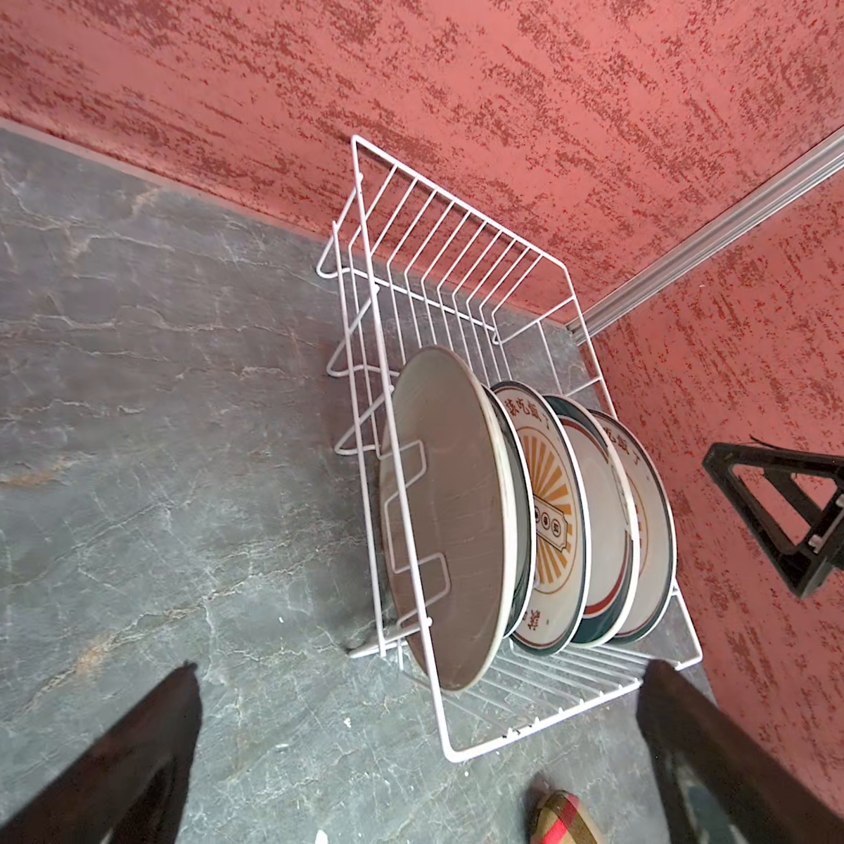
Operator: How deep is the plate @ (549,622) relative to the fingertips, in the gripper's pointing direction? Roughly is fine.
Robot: 17 cm or so.
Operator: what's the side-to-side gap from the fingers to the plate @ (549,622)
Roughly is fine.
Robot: Approximately 9 cm to the right.
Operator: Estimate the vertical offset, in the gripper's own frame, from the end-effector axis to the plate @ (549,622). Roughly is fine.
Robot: It's 18 cm down.
